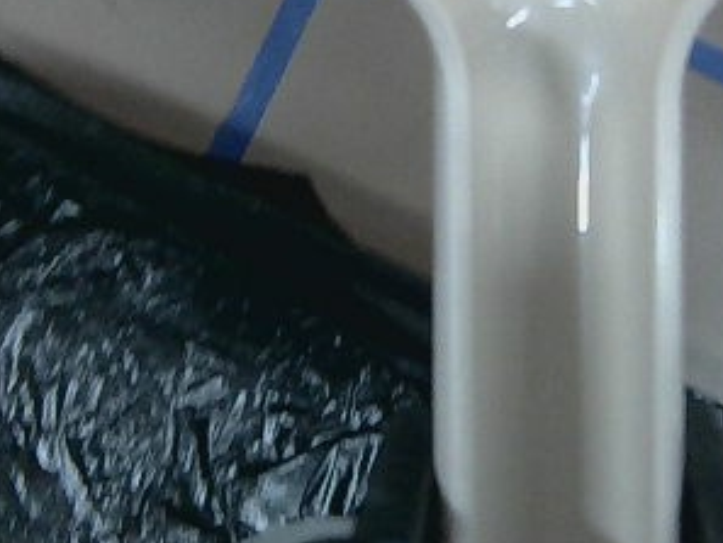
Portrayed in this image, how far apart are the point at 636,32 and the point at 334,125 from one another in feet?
0.758

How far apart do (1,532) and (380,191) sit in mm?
152

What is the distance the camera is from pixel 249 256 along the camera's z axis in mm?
343

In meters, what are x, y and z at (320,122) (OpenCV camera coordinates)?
(-0.013, -0.048, 0.361)

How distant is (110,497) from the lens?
1.121 ft

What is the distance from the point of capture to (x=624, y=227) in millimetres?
135

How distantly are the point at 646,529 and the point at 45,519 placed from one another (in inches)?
9.79

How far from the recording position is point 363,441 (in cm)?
33.8

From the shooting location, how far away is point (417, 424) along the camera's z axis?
5.82 inches

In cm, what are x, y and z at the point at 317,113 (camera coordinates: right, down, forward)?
(-1.4, -5.1, 36.1)

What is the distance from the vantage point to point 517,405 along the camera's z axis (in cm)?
13.8

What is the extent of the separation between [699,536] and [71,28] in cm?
29.4

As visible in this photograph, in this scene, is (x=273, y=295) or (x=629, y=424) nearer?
(x=629, y=424)

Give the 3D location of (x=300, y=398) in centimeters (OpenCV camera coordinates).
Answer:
(-1.8, 3.8, 34.0)

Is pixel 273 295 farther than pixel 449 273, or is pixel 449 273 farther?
pixel 273 295

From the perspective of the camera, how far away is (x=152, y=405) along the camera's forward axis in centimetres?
34.2

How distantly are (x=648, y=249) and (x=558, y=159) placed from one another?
0.051ft

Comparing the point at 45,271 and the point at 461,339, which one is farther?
the point at 45,271

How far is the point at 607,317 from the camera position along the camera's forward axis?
0.135 metres

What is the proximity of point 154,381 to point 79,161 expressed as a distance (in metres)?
0.070

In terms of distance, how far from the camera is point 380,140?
14.16 inches
